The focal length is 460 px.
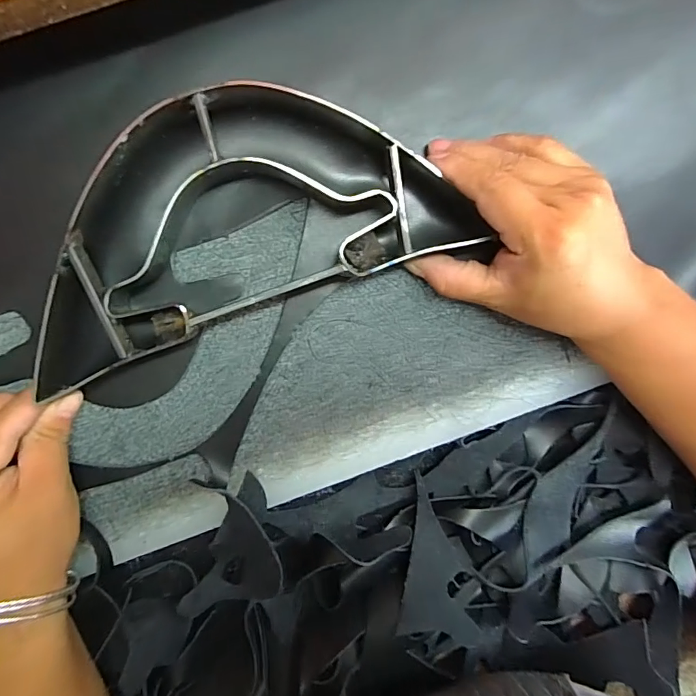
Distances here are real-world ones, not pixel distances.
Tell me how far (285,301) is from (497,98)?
0.177 metres

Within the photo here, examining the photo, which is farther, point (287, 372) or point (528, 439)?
point (528, 439)

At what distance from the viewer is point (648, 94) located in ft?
0.938

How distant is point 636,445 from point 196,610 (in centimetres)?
31.5

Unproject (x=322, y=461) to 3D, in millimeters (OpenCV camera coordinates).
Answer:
(-16, 73, 295)

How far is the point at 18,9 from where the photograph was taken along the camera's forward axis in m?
0.197

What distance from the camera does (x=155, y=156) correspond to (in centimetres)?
25.7

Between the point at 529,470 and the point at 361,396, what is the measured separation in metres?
0.128

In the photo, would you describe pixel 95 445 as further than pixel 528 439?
No

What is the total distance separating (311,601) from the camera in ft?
1.089

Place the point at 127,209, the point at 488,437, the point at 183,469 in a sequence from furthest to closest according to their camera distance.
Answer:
the point at 488,437 → the point at 183,469 → the point at 127,209

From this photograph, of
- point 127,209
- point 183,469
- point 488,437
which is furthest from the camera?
point 488,437

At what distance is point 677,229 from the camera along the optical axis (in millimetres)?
300

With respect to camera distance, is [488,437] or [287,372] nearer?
[287,372]

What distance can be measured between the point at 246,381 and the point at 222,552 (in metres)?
0.128

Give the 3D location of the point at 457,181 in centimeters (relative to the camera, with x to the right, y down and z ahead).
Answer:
(5.7, -8.6, 23.8)

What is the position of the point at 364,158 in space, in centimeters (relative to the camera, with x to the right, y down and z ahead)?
(0.9, -11.1, 26.8)

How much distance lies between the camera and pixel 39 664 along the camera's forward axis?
0.235 meters

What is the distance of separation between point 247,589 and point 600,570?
0.812 feet

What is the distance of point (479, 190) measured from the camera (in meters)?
0.231

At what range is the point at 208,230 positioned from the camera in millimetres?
268

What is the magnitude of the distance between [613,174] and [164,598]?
418mm

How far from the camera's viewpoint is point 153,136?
25.2 cm
